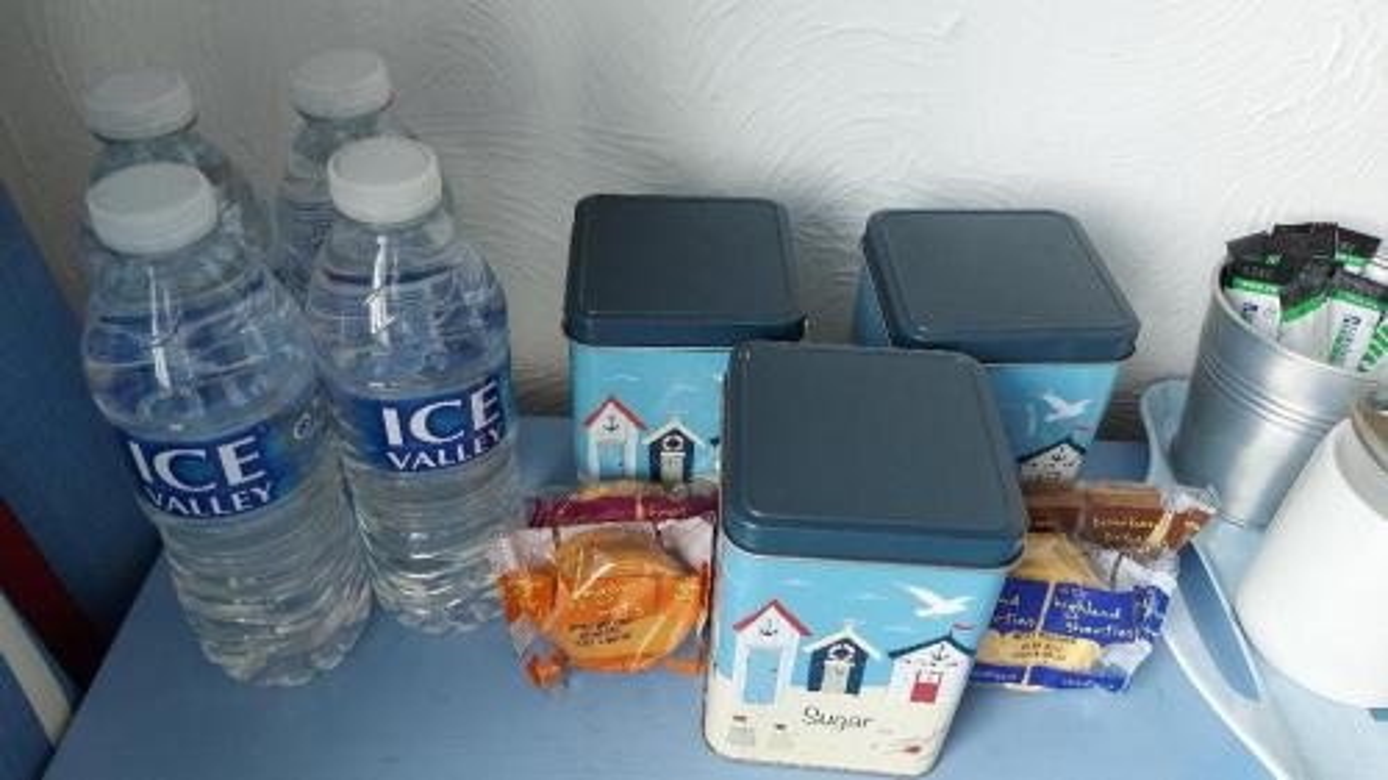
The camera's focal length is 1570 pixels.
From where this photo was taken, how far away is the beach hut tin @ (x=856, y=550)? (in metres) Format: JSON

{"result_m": 0.485}

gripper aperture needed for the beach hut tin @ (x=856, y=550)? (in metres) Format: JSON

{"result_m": 0.091}

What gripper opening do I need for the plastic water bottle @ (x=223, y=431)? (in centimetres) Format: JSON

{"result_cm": 6.9}

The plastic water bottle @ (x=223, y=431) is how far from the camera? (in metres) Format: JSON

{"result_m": 0.511}

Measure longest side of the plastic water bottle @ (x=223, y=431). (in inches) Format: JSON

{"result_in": 7.1}

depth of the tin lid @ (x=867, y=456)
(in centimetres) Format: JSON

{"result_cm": 50.6}

